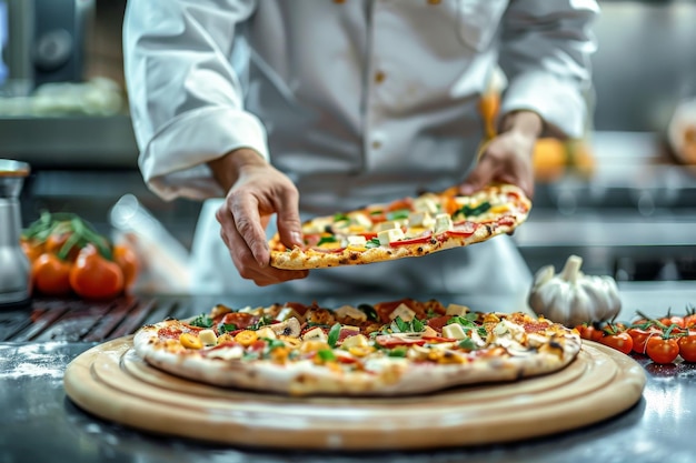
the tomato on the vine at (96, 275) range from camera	1308 mm
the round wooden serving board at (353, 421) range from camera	819 mm
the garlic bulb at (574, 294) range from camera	1124 mm
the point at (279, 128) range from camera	1367 mm
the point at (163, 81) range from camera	1221 mm
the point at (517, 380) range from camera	903 mm
